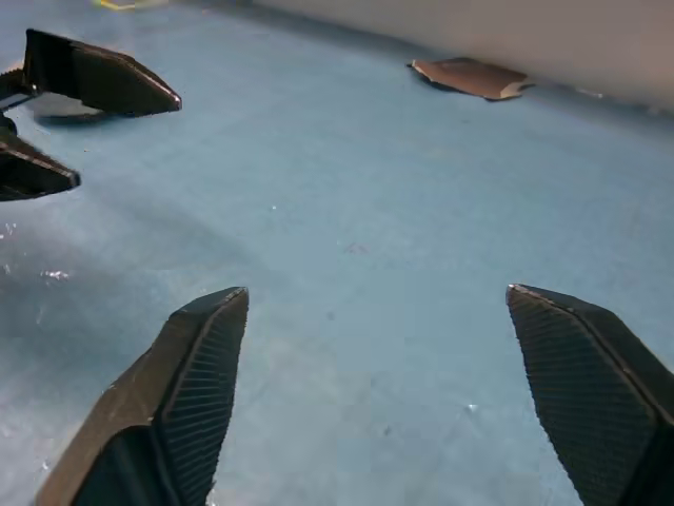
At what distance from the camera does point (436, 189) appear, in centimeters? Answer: 35.9cm
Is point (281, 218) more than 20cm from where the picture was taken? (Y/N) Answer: Y
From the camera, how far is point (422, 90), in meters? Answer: 0.521m
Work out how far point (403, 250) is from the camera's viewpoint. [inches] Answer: 11.7in
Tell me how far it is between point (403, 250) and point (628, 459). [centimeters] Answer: 23.7cm
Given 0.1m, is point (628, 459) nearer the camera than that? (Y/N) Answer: Y
